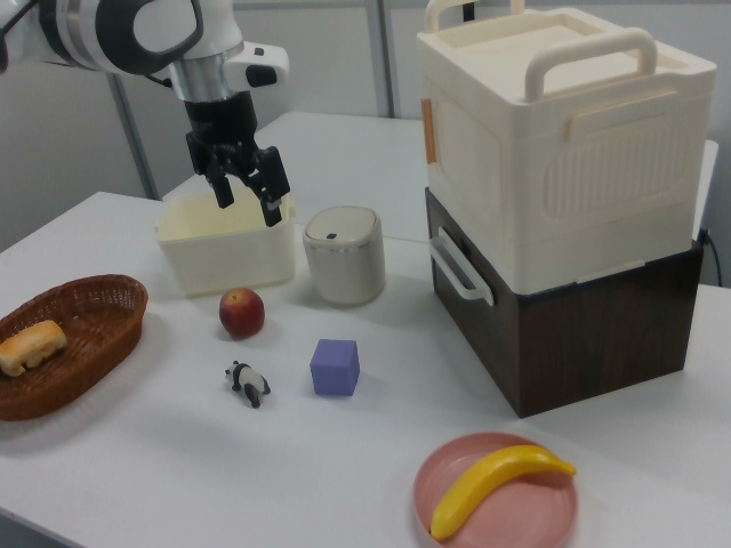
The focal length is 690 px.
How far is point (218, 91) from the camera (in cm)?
74.2
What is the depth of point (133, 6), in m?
0.620
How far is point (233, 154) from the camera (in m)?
0.810
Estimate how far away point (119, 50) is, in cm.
63.3
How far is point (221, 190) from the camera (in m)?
0.889
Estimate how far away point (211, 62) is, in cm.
72.3
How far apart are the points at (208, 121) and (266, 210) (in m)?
0.126
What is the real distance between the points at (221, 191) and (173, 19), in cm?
27.3
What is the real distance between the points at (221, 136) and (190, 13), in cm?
14.8
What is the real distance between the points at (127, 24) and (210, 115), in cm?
15.5
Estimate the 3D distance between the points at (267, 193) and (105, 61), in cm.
23.1
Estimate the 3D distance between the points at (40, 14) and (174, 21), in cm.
13.2
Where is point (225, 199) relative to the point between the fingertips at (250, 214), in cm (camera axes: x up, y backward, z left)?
2.1, -1.8, 3.6
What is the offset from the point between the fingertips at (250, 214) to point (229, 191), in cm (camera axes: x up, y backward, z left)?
3.1, -1.9, 3.1
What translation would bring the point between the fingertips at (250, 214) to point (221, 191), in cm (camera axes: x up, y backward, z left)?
3.0, -0.8, 4.0
